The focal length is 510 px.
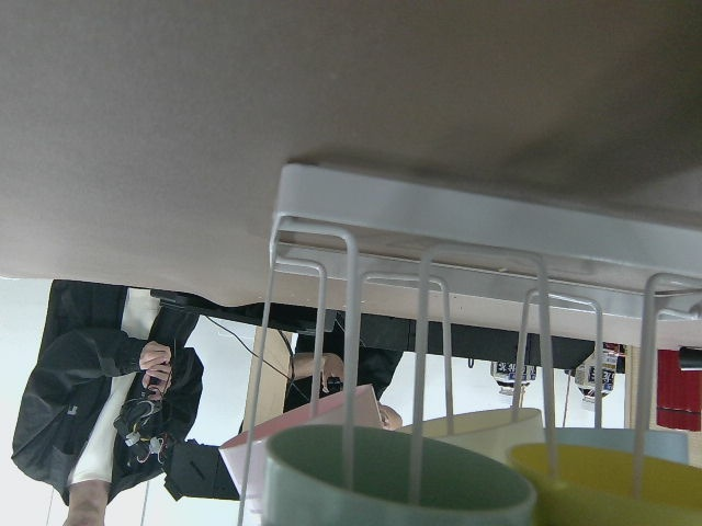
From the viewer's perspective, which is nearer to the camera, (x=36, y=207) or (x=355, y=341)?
(x=355, y=341)

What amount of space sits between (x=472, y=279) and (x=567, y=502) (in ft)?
0.488

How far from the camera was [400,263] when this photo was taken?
0.268m

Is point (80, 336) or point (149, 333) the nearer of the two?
point (80, 336)

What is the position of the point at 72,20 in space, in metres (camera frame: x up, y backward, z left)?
(0.041, -0.085, 0.047)

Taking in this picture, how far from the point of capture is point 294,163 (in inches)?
5.52

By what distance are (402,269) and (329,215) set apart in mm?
135

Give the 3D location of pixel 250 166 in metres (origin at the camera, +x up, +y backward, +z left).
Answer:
(0.029, -0.149, 0.029)

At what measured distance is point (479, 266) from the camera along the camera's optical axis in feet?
0.881

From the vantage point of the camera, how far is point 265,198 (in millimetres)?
182

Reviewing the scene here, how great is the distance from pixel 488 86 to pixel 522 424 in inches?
6.90

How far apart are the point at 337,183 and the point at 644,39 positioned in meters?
0.081

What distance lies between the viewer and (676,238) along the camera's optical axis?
15.5 cm

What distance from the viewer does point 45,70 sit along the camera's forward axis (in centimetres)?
10.4

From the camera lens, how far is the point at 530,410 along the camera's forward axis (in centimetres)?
24.8

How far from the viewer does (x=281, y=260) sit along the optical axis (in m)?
0.240

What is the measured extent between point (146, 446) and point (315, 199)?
1.305 m

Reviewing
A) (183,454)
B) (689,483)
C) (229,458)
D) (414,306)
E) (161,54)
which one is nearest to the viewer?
(161,54)

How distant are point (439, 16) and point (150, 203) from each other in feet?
0.536

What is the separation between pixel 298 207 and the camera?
0.137 m

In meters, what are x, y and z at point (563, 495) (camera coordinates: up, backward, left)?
(-0.064, -0.141, -0.058)

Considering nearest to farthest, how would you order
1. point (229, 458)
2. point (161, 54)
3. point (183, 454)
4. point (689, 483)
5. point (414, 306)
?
point (161, 54) < point (689, 483) < point (229, 458) < point (414, 306) < point (183, 454)

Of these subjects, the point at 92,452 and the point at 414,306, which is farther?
the point at 92,452
